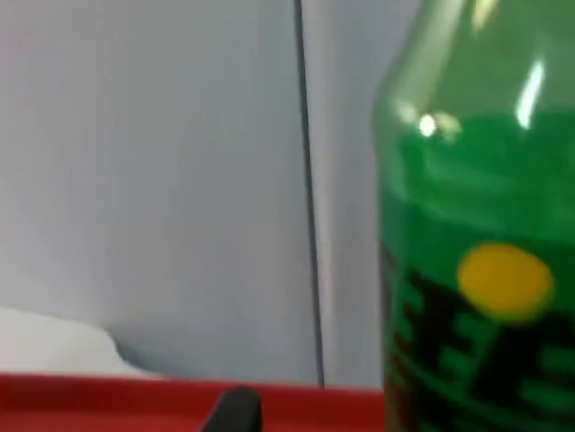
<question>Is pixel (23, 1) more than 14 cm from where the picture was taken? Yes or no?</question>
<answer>yes</answer>
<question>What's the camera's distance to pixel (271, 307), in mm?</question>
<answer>328 mm</answer>
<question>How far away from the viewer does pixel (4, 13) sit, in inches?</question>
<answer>13.1 in</answer>
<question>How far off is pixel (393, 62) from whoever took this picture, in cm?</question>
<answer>25.9 cm</answer>
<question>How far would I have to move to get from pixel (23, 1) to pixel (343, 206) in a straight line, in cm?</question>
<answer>17.3 cm</answer>
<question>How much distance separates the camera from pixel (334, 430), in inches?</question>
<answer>11.1 in</answer>
